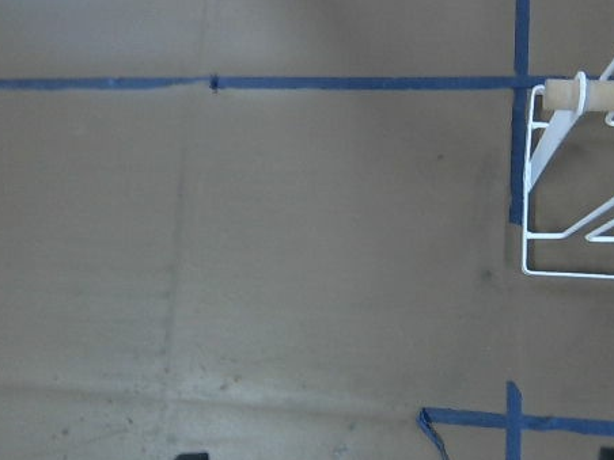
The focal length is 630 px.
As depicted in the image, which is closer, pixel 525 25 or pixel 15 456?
pixel 525 25

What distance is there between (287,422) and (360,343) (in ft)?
0.257

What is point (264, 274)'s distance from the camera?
0.495 metres

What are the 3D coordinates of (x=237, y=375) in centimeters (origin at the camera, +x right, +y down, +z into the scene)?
(-5.3, 11.0, 48.2)

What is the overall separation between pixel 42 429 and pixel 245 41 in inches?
14.14

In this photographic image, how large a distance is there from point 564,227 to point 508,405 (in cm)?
13.1

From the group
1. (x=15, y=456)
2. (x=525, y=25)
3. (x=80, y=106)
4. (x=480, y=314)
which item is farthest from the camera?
(x=80, y=106)

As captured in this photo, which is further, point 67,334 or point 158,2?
point 158,2

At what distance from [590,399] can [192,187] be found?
34.3cm

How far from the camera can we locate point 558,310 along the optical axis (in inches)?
16.81

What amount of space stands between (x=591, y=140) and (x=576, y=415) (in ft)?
0.640

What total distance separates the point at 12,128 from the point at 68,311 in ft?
0.613

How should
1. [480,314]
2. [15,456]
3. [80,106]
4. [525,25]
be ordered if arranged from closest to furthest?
[480,314], [525,25], [15,456], [80,106]

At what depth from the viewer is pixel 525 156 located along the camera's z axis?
453 millimetres

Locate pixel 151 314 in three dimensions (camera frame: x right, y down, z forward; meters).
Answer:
(-0.124, 0.067, 0.514)

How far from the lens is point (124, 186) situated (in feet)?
1.806

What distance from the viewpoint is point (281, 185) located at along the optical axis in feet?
1.671

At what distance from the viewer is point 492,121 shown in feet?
1.551

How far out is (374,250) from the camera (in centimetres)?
47.5

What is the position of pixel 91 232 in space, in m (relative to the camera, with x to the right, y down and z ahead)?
(-0.181, 0.002, 0.548)

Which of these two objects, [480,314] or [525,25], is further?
[525,25]

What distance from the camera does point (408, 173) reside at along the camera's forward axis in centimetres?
48.2

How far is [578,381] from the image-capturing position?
1.354ft
